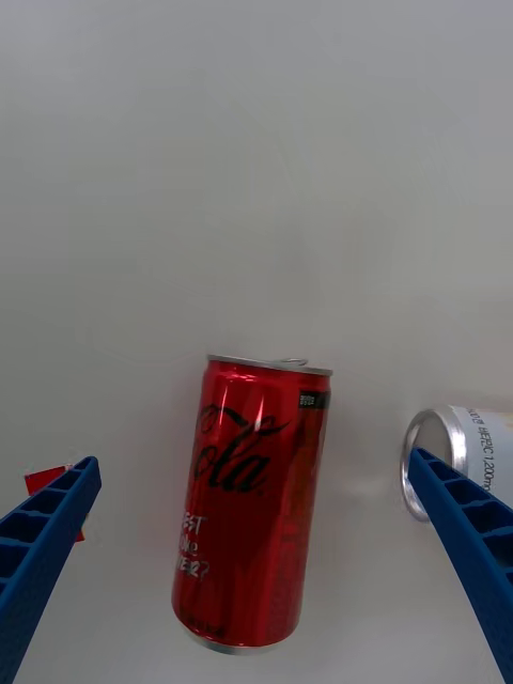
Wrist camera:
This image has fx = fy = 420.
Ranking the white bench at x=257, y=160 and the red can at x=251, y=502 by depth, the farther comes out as the white bench.
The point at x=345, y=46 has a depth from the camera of 8.2 inches.
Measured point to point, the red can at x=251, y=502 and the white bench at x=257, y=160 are 6.1 inches apart.
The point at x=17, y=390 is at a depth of 7.6 inches.
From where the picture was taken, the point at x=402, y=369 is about 8.1 inches away.
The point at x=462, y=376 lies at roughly 8.1 inches from the camera.
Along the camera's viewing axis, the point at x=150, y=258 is 7.8 inches out.
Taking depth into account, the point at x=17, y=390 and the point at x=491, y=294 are 9.2 inches apart.
